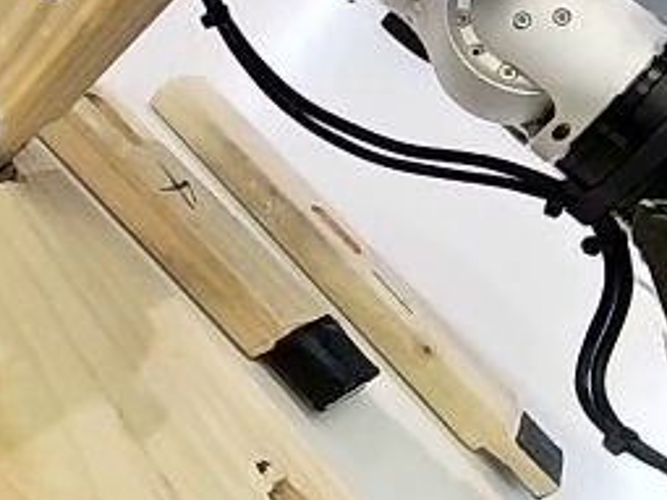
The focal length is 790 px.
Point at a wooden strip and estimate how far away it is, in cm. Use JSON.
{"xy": [377, 302], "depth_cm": 33.6}
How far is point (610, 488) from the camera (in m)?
0.391
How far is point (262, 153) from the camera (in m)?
0.380
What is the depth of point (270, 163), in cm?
37.8
